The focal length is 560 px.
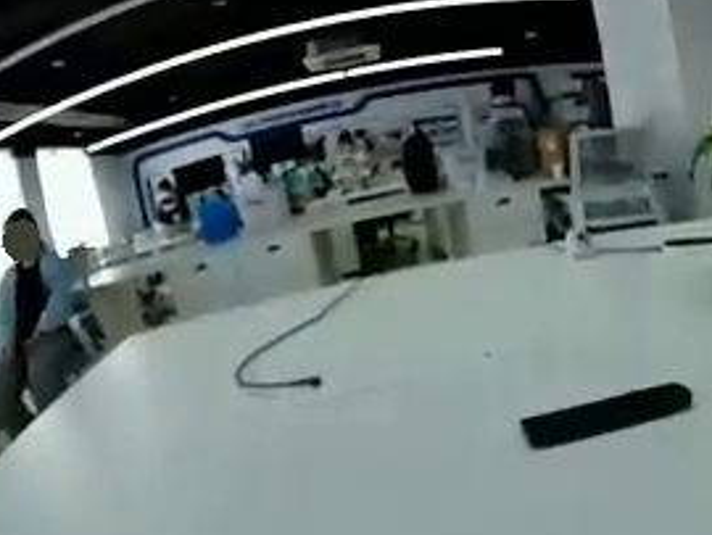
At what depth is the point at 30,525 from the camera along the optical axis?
450 millimetres

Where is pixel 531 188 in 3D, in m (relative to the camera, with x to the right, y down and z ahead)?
(0.902, -0.429, 2.798)

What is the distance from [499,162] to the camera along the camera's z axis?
342.9 cm

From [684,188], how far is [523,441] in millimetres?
2979

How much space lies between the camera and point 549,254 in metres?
1.086

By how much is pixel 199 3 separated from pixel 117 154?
2089 millimetres

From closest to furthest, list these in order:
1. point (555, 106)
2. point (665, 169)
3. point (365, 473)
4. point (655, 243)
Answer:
point (365, 473)
point (655, 243)
point (665, 169)
point (555, 106)

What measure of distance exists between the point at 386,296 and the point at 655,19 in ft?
9.197

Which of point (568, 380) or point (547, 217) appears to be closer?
point (568, 380)

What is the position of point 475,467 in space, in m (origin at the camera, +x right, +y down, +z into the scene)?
(0.092, 0.155, 0.404)

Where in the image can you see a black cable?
(280, 338)

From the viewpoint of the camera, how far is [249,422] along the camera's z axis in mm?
591

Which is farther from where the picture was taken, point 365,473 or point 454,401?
point 454,401

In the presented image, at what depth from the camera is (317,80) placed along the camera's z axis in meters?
5.176

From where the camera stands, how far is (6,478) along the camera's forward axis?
577 millimetres

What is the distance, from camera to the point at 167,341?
3.536 ft

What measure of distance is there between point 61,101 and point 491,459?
18.325ft

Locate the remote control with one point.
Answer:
(605, 417)

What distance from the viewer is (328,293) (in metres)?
1.148
